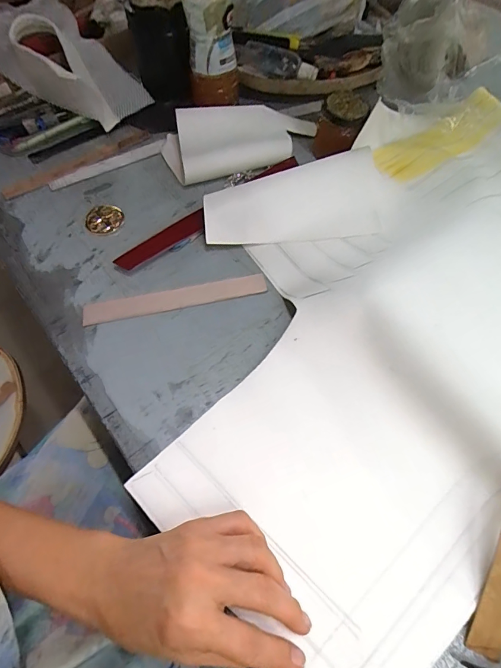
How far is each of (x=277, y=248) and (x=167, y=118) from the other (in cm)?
26.9

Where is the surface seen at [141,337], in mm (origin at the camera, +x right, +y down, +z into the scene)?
(-111, 3, 388)

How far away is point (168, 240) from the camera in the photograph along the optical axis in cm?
43.4

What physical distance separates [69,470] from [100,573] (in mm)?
230

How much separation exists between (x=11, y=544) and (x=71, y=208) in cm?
36.8

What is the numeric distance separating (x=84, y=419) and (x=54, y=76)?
447 mm

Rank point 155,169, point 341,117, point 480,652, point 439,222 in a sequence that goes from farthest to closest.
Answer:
point 155,169
point 341,117
point 439,222
point 480,652

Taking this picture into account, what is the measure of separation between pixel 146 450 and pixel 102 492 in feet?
0.557

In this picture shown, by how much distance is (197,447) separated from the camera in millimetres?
338

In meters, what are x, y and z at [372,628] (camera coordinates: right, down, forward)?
(0.086, 0.207, 0.268)

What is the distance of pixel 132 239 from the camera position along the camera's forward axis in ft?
1.441

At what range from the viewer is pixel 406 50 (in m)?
0.554

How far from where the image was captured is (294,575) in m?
0.289

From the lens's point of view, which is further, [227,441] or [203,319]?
[203,319]

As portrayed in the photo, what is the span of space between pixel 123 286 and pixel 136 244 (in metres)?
0.055

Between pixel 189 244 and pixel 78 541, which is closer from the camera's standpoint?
pixel 78 541

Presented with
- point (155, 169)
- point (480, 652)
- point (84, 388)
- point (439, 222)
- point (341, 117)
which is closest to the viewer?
point (480, 652)

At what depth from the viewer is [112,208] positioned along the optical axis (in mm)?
469

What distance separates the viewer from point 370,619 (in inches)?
10.68

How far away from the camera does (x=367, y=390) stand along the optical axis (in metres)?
0.343

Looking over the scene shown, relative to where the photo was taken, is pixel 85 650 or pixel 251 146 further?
pixel 251 146

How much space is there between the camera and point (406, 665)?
256 millimetres

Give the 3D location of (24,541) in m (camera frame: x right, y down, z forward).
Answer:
(-0.161, 0.147, 0.271)
